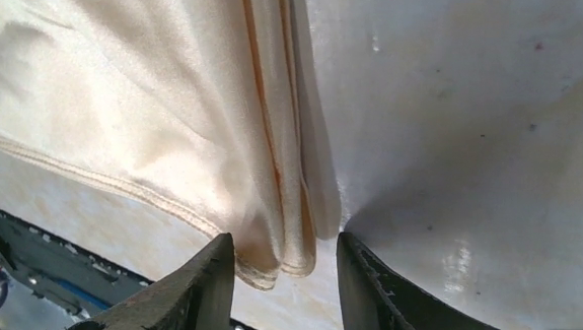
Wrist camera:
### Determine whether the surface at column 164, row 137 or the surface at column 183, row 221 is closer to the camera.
The surface at column 164, row 137.

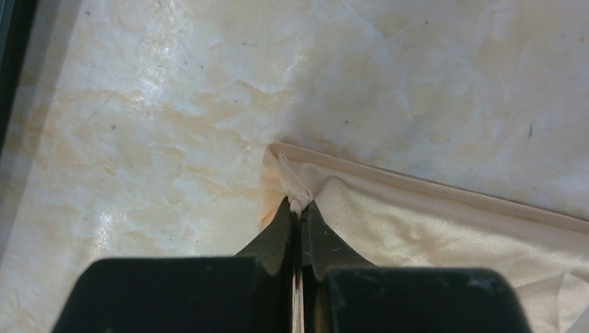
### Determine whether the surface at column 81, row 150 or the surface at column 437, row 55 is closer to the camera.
The surface at column 437, row 55.

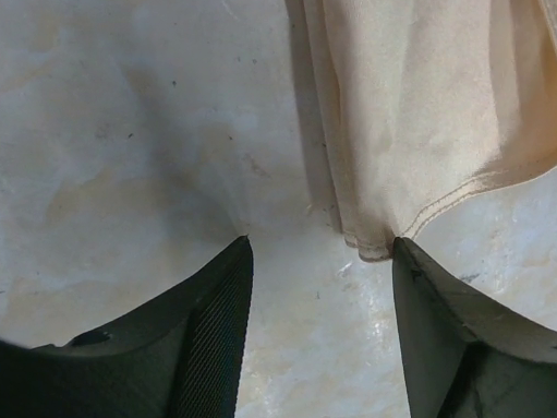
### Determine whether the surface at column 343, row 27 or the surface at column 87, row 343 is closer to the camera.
The surface at column 87, row 343.

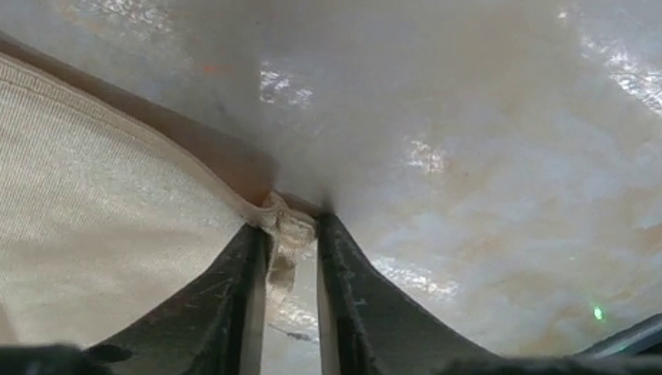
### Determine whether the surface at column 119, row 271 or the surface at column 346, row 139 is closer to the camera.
The surface at column 346, row 139.

